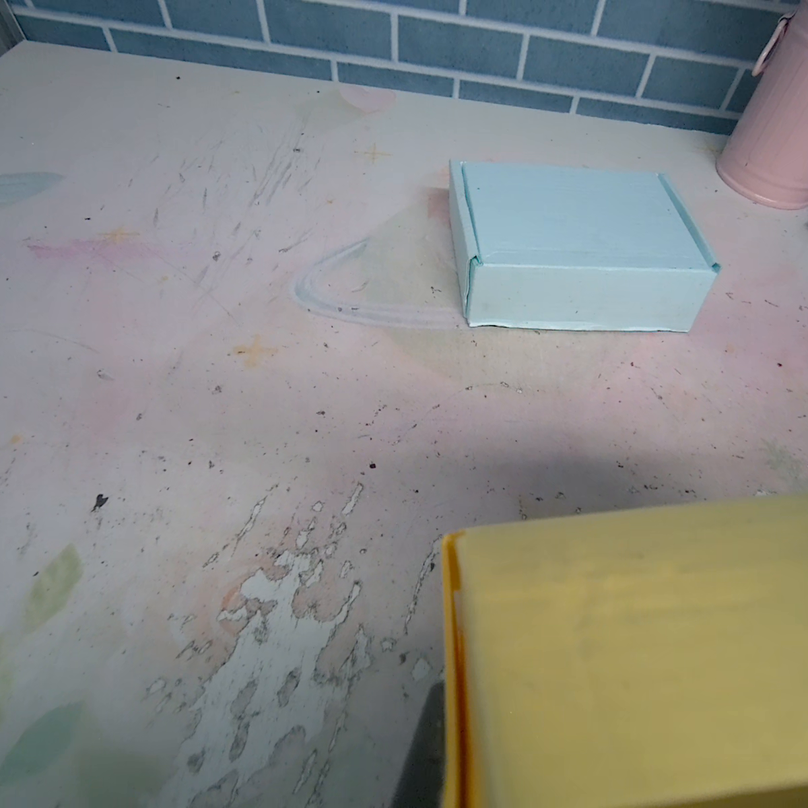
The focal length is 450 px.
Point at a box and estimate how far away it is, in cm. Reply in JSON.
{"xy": [580, 248], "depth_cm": 27.2}
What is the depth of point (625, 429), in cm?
25.7
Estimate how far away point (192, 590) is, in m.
0.190
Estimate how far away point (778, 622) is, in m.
0.081
